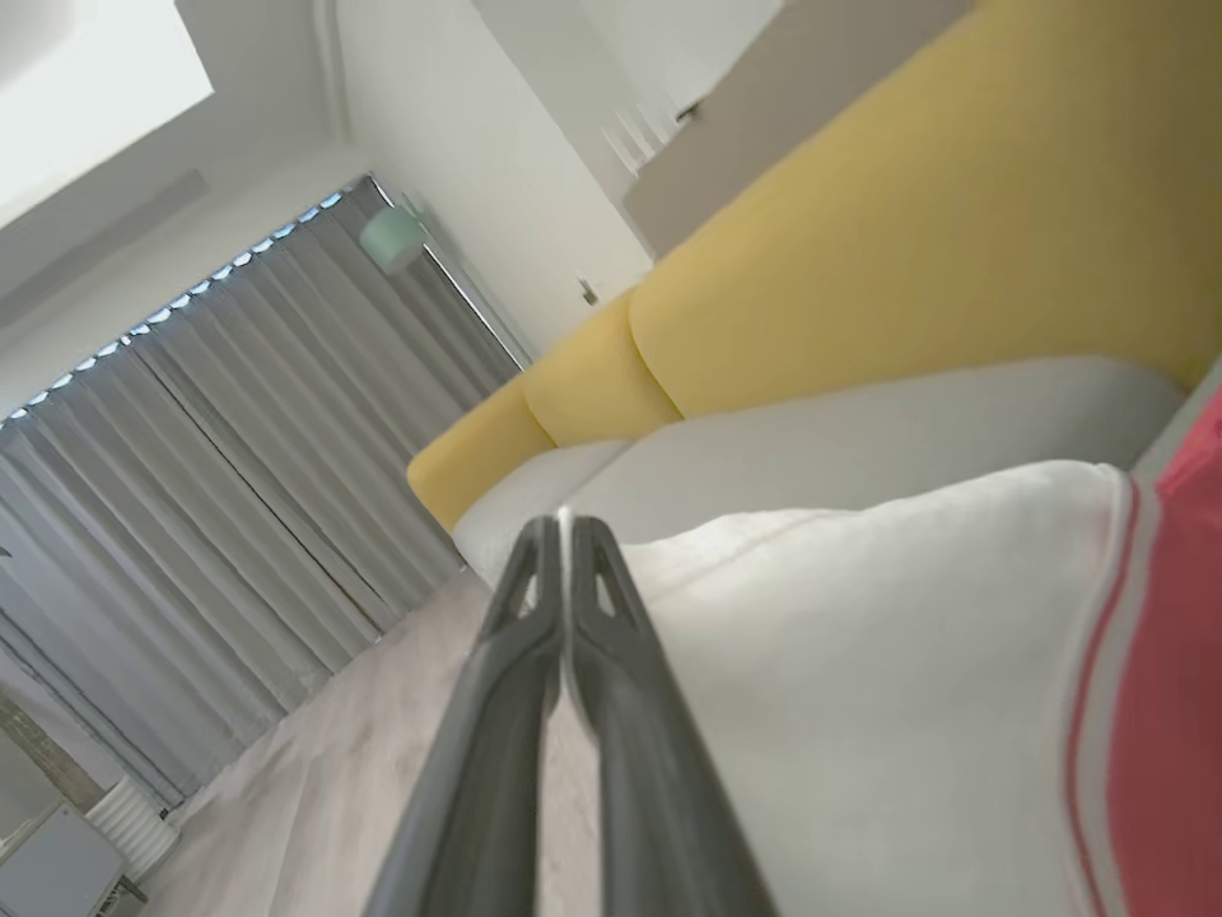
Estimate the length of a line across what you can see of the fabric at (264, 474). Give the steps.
Physical size ≈ 291.4 cm
Edges: (26, 666), (469, 309)
Apparent size = √((469 − 26)² + (666 − 309)²) = 569 px
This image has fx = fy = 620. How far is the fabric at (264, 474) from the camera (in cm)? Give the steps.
Depth = focal length × physical size ÷ apparent size = 620 × 291.4 ÷ 569 = 317.5 cm
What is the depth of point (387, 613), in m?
3.411
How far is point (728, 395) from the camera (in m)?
1.341
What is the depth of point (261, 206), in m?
3.217
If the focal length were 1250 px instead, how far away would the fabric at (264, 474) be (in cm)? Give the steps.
Depth = focal length × physical size ÷ apparent size = 1250 × 291.4 ÷ 569 = 640.2 cm
